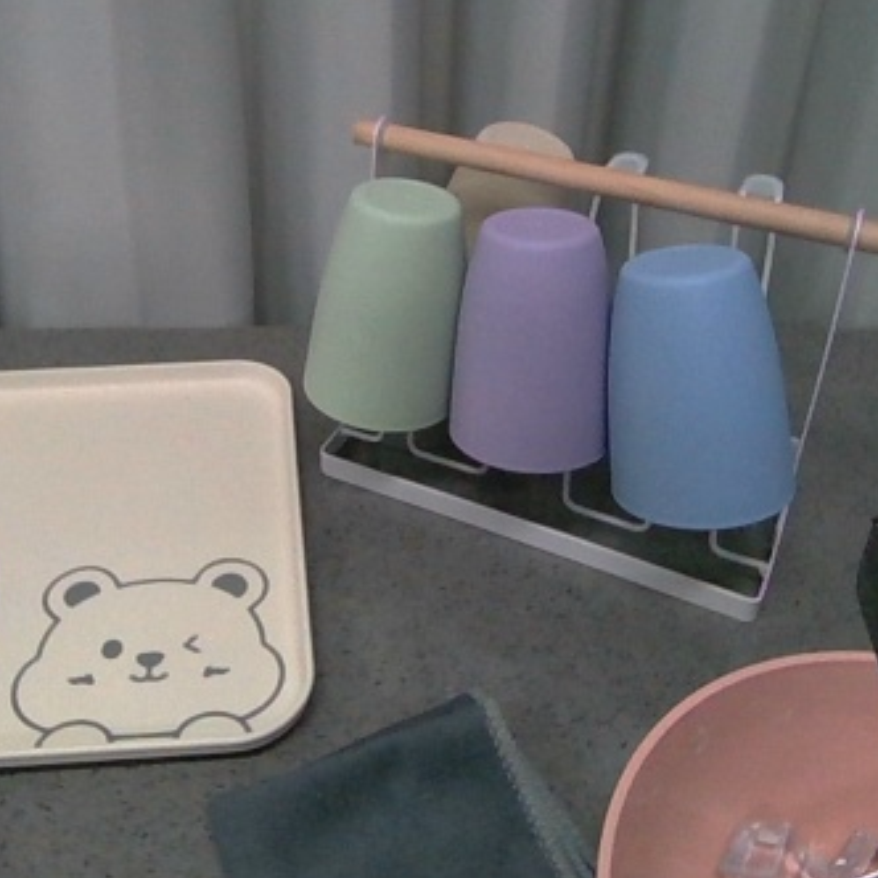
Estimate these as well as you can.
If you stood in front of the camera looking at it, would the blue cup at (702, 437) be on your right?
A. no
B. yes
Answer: A.
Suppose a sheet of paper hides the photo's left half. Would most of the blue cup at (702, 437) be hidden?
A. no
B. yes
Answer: A.
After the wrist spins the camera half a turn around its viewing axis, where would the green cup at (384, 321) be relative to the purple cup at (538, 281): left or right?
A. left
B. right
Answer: B.
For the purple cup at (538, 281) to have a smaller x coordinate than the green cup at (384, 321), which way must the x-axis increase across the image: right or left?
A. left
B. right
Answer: A.
